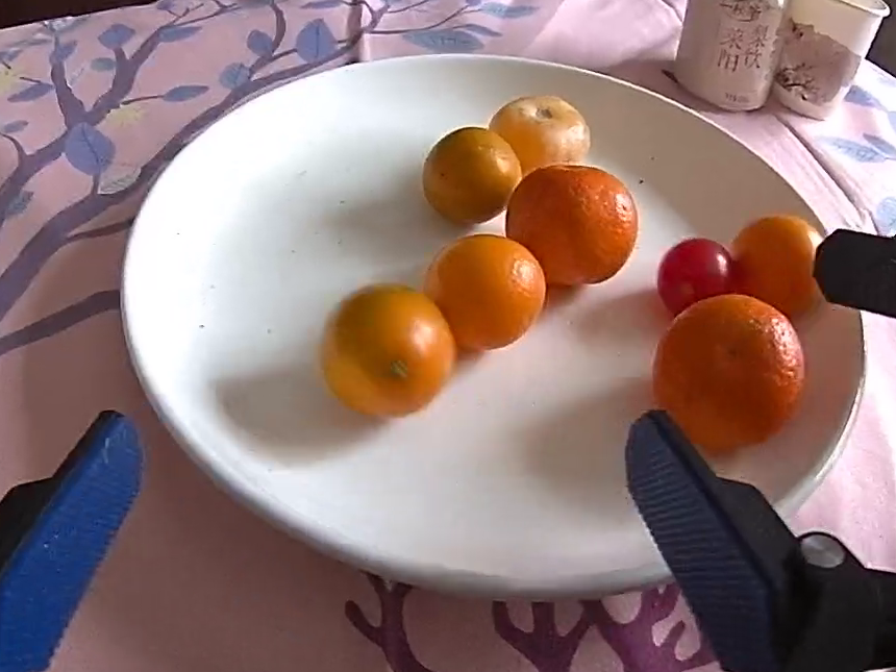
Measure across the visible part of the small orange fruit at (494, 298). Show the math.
Real size ~ 3.5 cm
Endpoints: (458, 239), (519, 338)
Size in the image = sqrt((519 - 458)**2 + (338 - 239)**2) = 116 px
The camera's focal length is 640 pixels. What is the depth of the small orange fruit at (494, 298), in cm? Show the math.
Distance = focal length * real size / size in the image = 640 * 3.5 / 116 = 19.3 cm
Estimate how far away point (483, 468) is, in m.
0.171
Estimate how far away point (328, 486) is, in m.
0.160
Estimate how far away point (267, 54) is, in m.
0.376
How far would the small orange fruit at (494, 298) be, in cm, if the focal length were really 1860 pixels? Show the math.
Distance = focal length * real size / size in the image = 1860 * 3.5 / 116 = 56.1 cm
